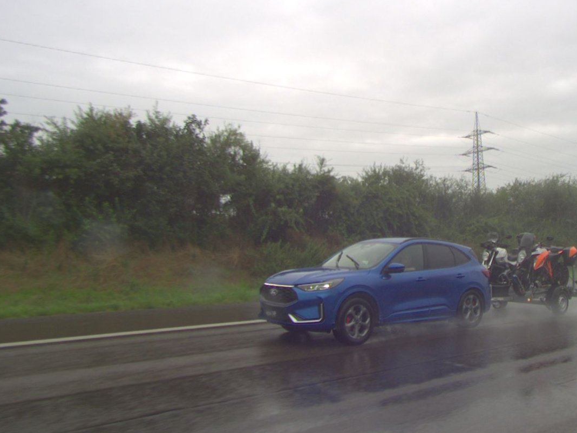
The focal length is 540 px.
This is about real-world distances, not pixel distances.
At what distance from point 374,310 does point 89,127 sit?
14109 mm

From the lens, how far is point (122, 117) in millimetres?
19086

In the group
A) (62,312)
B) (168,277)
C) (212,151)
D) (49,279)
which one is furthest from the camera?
(212,151)

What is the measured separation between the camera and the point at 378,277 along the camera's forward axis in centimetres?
816

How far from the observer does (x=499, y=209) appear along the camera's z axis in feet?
103

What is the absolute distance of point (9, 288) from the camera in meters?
14.8

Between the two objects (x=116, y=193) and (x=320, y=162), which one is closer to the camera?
(x=116, y=193)

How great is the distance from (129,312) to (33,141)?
8941 mm

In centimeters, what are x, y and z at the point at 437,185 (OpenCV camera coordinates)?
(872, -176, 3054)

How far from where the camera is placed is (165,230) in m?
19.1

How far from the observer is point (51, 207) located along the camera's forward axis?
56.5 ft

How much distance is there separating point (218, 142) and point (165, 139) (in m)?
2.47

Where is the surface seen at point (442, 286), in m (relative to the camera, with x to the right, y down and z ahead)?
(2.64, 1.16, 8.87)

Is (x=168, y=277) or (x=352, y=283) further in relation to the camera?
(x=168, y=277)

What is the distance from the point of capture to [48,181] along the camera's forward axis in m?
18.1

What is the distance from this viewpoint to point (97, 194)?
18.8 metres

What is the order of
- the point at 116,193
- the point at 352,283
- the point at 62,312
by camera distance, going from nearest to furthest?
the point at 352,283, the point at 62,312, the point at 116,193

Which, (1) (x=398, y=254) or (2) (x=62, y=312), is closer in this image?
(1) (x=398, y=254)

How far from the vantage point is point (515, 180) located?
3331 centimetres

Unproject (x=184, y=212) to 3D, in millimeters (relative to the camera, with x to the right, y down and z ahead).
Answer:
(-3525, -100, 19341)

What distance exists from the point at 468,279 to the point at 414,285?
4.60 feet

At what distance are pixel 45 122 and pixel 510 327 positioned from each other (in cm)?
1523

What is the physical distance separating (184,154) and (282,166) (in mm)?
5112
